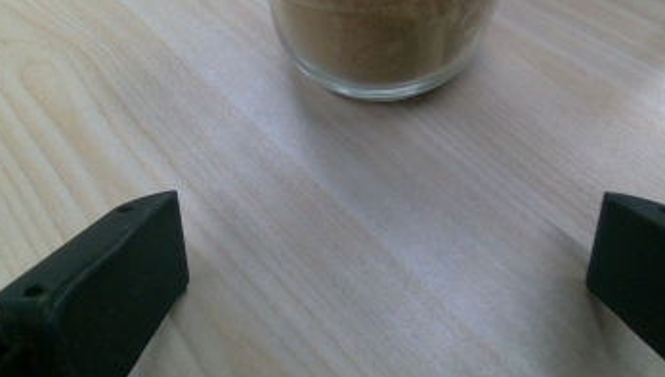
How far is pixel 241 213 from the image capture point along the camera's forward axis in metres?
0.080

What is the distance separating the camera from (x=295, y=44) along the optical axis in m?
0.079

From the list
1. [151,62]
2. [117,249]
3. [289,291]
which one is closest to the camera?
[117,249]

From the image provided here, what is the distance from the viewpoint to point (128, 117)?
0.091m

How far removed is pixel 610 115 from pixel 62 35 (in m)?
0.129

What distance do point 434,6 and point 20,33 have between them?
3.96 inches

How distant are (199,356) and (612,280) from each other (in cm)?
6.5

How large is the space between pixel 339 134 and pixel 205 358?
0.159ft

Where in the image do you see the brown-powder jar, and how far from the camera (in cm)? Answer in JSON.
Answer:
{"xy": [388, 16], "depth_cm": 6.3}

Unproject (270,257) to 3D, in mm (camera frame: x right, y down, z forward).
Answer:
(-11, 12, 76)

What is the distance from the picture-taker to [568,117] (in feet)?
0.288

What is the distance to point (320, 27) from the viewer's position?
2.71 inches

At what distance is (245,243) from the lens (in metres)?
0.077

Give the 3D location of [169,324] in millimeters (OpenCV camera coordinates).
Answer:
(-27, 23, 71)

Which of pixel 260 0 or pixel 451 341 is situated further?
pixel 260 0

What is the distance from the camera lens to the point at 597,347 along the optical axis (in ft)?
0.222

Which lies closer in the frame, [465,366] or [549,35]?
[465,366]

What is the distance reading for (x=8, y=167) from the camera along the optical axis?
0.086m
